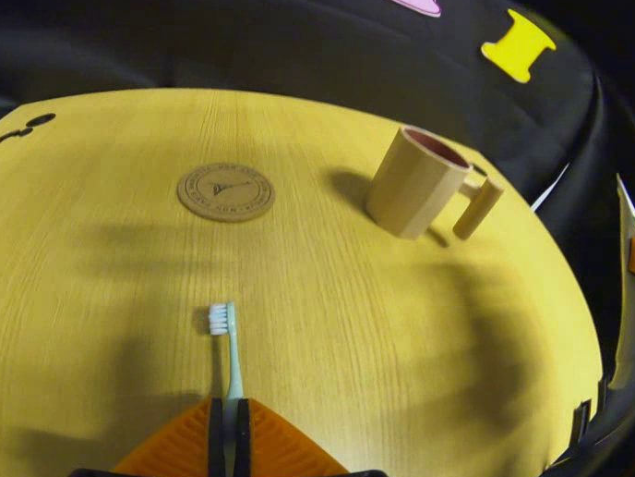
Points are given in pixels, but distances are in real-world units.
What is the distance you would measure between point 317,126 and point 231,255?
0.33 m

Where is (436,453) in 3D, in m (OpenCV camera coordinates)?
(0.107, 0.169, 0.153)

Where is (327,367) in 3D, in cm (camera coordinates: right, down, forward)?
(1.1, 9.6, 18.1)

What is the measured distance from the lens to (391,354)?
0.664ft

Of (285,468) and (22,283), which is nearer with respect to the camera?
(285,468)

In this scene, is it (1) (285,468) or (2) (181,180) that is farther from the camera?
(2) (181,180)

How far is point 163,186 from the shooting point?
26.1 centimetres

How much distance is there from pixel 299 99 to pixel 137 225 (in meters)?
0.45

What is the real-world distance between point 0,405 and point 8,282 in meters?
0.12

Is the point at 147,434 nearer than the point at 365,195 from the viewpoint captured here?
Yes

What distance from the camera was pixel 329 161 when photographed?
0.38 meters

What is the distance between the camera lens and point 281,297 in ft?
0.69

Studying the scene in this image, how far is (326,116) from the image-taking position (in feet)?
1.64

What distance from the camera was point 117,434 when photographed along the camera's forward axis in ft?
0.33

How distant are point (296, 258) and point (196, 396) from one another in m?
0.15

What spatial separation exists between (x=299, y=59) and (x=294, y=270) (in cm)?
44.6

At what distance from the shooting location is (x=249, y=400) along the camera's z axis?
0.399 ft

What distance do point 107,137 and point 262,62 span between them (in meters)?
0.32

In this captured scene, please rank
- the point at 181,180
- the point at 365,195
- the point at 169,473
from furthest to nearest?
the point at 365,195
the point at 181,180
the point at 169,473

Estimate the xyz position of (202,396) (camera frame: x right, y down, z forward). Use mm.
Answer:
(-62, 104, 138)

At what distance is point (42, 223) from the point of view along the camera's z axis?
7.14 inches

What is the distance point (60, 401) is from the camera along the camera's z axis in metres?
0.10

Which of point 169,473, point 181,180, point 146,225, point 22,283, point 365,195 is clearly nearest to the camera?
point 169,473
